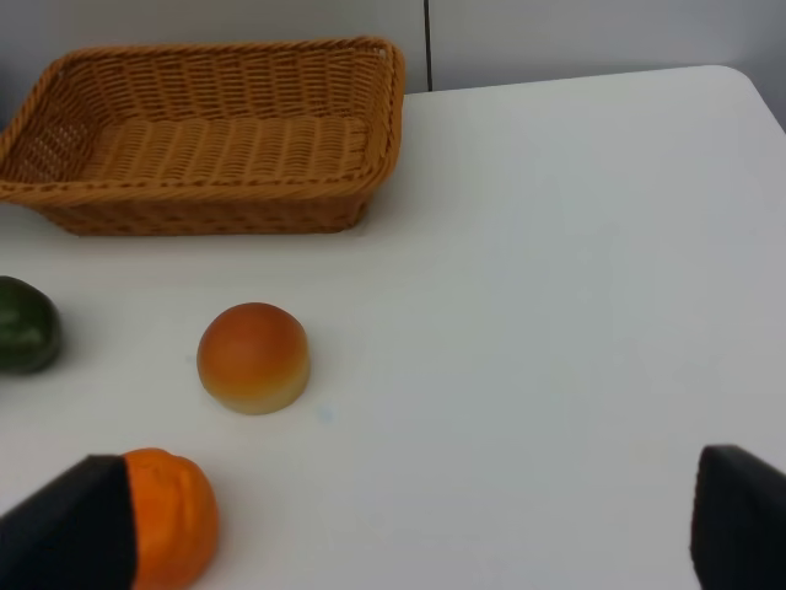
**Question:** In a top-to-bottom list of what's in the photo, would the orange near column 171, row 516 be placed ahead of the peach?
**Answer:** No.

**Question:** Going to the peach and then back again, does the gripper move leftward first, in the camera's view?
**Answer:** Yes.

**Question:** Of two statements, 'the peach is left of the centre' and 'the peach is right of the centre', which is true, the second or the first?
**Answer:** The first.

